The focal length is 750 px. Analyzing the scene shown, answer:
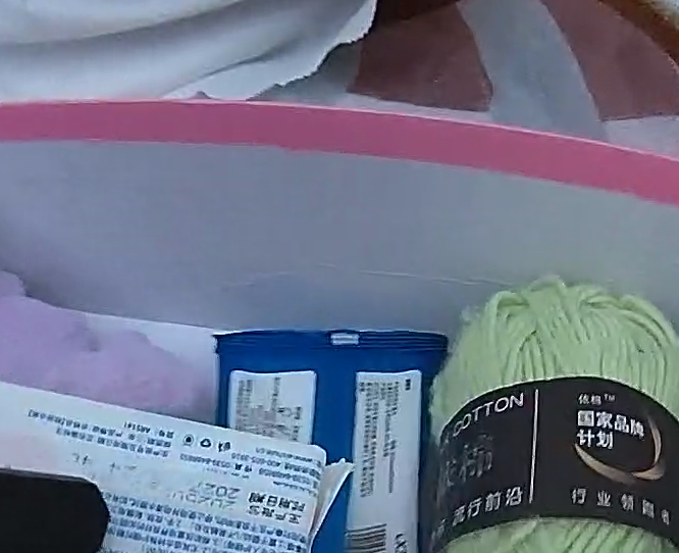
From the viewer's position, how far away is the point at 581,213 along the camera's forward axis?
21.1 cm

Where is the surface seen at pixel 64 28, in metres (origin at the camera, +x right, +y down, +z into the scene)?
(-0.118, -0.118, 0.321)

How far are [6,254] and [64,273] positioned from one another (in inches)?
0.96

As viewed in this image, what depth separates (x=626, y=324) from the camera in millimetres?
202

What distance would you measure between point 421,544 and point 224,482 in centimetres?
8.6

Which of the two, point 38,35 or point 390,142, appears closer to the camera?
point 390,142

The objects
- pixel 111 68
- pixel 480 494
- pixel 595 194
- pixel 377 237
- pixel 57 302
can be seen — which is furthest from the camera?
pixel 111 68

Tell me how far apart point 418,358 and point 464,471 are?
0.07 m

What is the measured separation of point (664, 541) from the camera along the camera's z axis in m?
0.16

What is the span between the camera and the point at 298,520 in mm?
133

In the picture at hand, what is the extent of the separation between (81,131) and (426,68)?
0.539 feet

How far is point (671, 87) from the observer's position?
23.9 centimetres

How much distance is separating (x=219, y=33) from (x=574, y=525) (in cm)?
25.8

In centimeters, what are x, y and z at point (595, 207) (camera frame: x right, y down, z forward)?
(7.3, -2.1, 20.8)

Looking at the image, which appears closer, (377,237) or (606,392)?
(606,392)

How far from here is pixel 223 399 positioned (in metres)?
0.26

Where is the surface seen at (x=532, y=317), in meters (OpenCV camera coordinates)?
(0.055, 0.010, 0.211)

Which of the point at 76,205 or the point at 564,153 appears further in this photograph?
the point at 76,205

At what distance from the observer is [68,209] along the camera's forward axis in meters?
0.25

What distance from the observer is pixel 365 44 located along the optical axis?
13.06 inches

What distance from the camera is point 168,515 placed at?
0.434 feet

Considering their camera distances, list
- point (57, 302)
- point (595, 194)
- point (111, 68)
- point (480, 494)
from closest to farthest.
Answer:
point (480, 494)
point (595, 194)
point (57, 302)
point (111, 68)

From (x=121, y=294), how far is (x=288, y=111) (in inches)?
4.32
